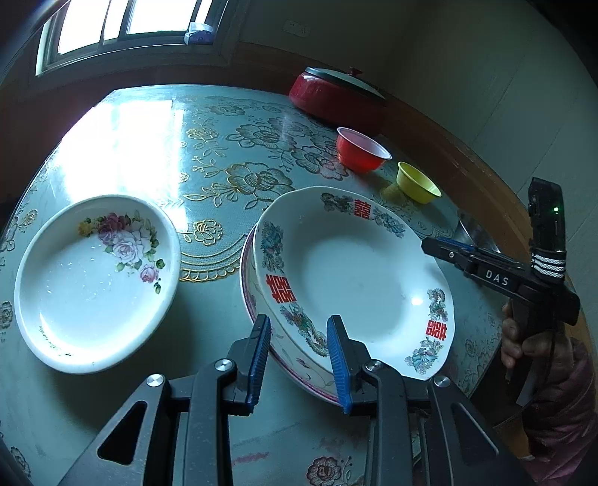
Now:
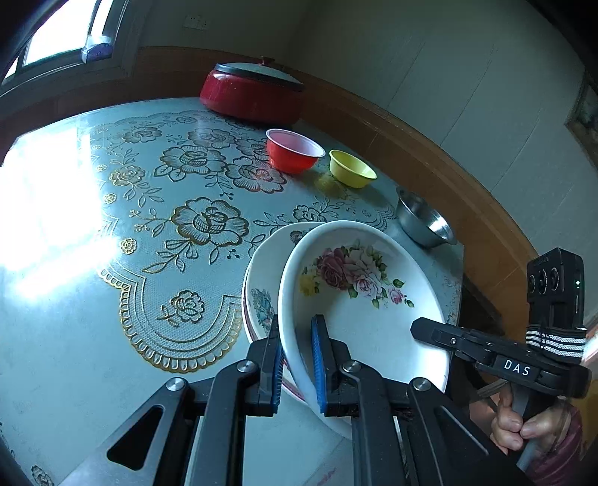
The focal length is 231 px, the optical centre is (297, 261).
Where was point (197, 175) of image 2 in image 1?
[264, 147]
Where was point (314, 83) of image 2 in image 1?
[405, 109]
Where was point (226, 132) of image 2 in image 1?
[305, 126]
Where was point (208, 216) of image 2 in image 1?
[260, 176]
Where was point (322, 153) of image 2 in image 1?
[388, 158]
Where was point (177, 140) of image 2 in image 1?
[257, 120]
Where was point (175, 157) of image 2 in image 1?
[250, 131]
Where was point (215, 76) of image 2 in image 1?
[304, 77]
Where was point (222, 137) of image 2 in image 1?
[300, 129]
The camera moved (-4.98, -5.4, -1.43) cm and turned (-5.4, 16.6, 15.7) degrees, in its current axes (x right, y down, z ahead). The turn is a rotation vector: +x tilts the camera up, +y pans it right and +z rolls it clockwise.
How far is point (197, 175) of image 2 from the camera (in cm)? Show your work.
Same point in image 1: (264, 147)
Lens distortion: too large to triangulate
Estimated depth ≈ 30.7 cm
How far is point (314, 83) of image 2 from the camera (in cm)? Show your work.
Same point in image 1: (405, 109)
Lens distortion: too large to triangulate
Estimated depth ≈ 120.5 cm
